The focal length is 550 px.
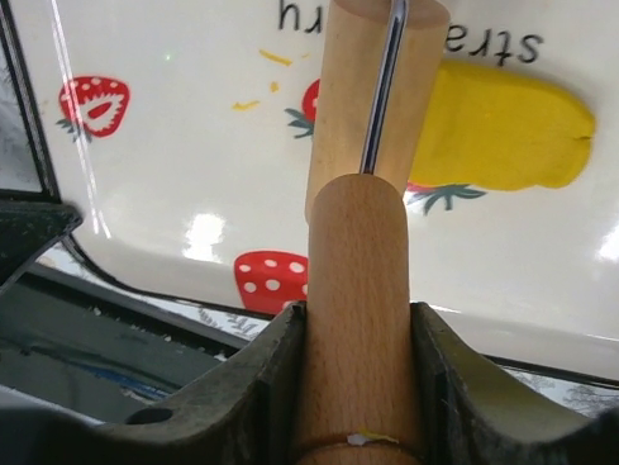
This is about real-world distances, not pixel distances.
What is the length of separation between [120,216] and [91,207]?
17 mm

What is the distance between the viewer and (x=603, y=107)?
0.711 ft

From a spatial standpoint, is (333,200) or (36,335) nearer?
(333,200)

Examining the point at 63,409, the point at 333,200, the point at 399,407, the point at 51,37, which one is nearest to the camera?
the point at 399,407

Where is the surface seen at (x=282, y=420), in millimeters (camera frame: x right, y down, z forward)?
(-5, 37, 109)

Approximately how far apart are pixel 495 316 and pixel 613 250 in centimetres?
7.0

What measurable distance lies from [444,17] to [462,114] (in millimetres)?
59

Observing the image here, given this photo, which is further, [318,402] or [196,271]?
[196,271]

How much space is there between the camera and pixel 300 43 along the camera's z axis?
23.7 cm

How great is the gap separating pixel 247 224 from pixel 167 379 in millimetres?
158

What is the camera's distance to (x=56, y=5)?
25.8 cm

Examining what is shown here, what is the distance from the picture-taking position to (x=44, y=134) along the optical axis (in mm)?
291

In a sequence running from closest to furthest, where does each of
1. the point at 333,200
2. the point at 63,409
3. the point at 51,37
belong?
the point at 333,200 → the point at 51,37 → the point at 63,409

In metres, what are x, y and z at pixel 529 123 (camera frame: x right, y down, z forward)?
(0.092, -0.045, 0.222)

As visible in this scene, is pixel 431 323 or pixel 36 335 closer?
pixel 431 323

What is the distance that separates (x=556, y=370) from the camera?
29.9 centimetres

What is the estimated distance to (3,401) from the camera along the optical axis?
0.457m

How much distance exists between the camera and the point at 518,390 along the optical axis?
0.083 meters

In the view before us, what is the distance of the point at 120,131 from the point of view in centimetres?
28.6

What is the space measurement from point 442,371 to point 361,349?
2.8cm

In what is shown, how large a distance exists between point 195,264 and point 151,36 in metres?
0.127

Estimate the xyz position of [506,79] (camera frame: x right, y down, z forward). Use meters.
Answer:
(0.081, -0.062, 0.217)

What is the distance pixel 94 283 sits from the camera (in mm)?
358
